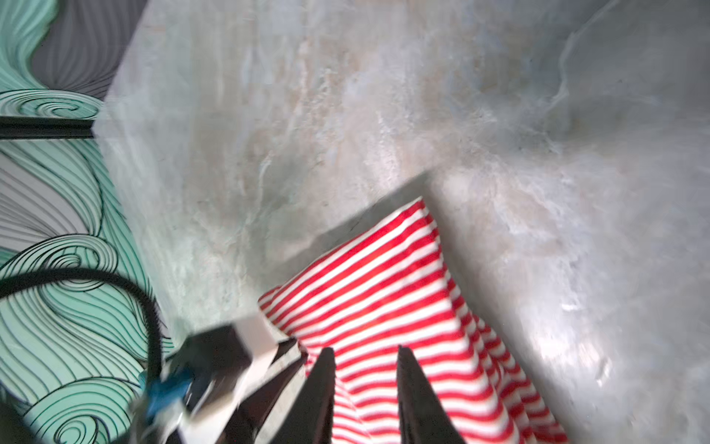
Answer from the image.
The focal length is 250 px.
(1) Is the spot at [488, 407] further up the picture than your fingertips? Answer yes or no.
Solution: No.
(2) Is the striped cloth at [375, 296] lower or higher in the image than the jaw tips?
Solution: Higher.
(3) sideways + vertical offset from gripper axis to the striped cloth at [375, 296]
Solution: 0.01 metres to the right, 0.03 metres down.
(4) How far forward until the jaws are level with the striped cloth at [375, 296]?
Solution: About 0.06 metres.
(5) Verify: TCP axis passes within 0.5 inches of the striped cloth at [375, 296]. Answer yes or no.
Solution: no
